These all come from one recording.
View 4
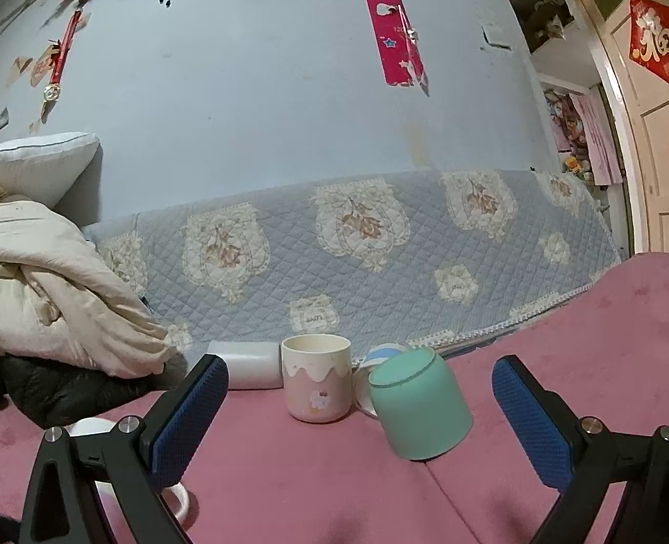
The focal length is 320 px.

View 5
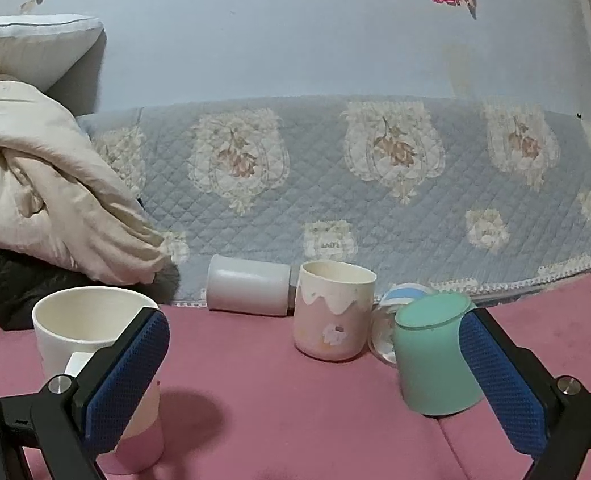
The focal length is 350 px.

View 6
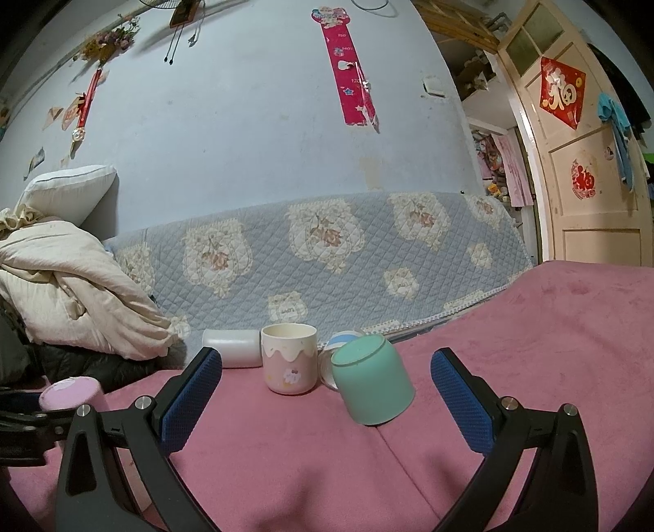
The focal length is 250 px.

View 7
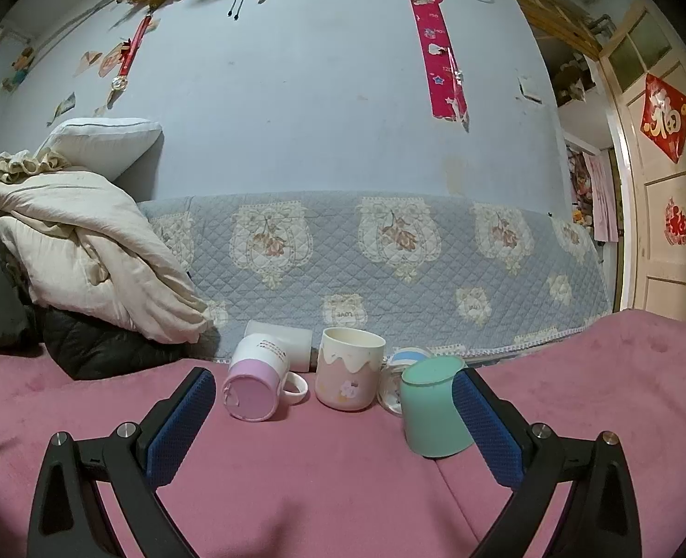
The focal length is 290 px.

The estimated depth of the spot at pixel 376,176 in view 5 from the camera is 60.5 cm.
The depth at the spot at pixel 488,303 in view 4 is 59.3 cm.
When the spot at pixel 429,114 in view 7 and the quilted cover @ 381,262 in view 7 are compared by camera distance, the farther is the spot at pixel 429,114 in view 7.
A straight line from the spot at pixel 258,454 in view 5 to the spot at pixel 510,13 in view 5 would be 99.6 cm long.
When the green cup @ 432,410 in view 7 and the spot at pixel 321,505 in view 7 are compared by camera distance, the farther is the green cup @ 432,410 in view 7.
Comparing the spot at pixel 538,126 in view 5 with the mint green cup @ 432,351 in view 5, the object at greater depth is the spot at pixel 538,126 in view 5.
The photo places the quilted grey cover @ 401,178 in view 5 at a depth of 60.1 cm.
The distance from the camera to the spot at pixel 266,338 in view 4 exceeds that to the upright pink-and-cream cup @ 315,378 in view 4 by 24.6 cm.
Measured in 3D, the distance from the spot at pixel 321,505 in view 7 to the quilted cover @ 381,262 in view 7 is 50.5 cm.
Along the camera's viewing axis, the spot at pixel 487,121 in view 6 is 215.8 cm out.
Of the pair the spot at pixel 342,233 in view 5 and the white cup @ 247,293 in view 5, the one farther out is the spot at pixel 342,233 in view 5.
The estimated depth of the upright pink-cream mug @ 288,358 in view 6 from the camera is 32.6 cm.
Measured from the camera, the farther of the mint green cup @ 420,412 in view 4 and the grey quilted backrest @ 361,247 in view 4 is the grey quilted backrest.
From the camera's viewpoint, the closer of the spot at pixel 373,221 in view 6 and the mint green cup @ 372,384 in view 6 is the mint green cup @ 372,384 in view 6.
